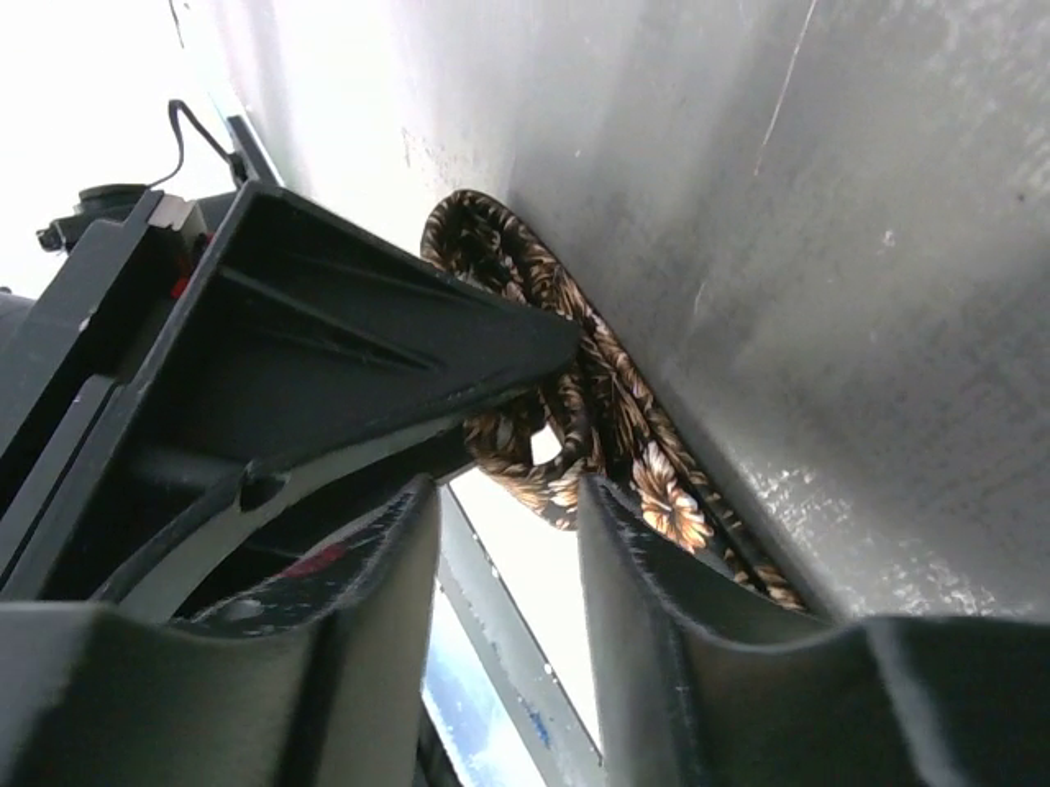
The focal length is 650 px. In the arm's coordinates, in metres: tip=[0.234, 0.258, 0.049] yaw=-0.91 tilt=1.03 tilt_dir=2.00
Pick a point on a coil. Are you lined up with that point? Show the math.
Coil: pixel (634, 443)
Spot straight below the gripper: (563, 462)
Offset right in the picture ≈ 0.007 m
Offset up in the picture ≈ 0.004 m
Picture right, in the arm's axes = (cos(yaw), sin(yaw)) = (cos(-0.91), sin(-0.91)) = (0.614, -0.790)
Picture up, in the arm's axes = (-sin(yaw), cos(yaw)) = (0.790, 0.614)
Move = offset right × picture right + offset up × picture up = 0.007 × (0.614, -0.790) + 0.004 × (0.790, 0.614) = (0.007, -0.003) m
Target = tip + move = (0.234, 0.258) + (0.007, -0.003) = (0.241, 0.255) m
Length of the move = √(0.007² + (-0.003)²) = 0.008 m
Lined up (within 0.02 m)? 0.008 < 0.02, so yes
